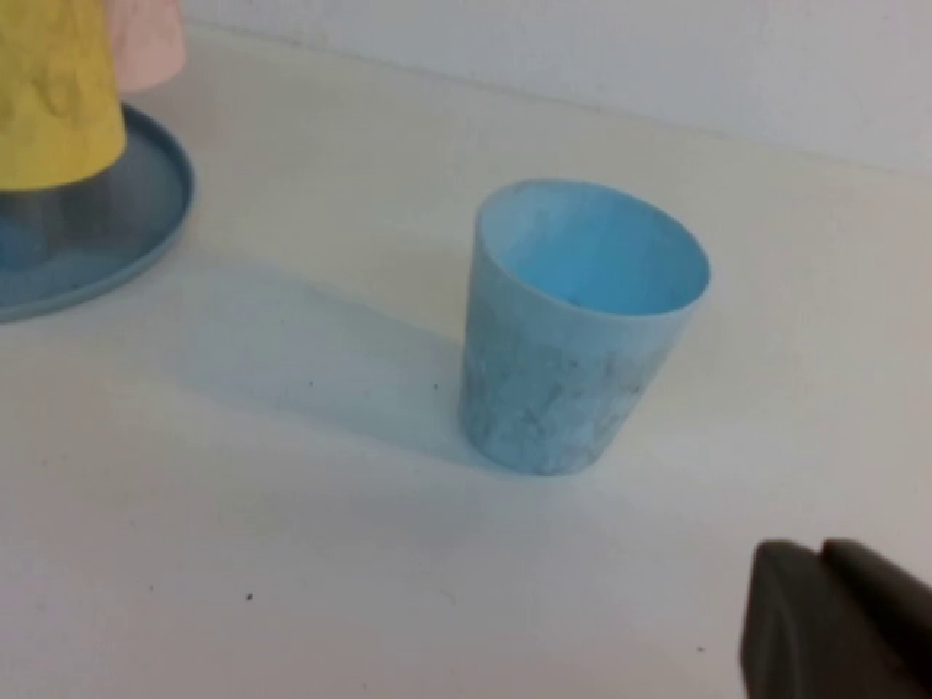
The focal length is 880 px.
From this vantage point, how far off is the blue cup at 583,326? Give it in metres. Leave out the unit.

0.260

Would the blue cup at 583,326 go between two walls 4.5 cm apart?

Nope

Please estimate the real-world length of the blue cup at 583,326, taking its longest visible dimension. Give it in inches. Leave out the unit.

4.1

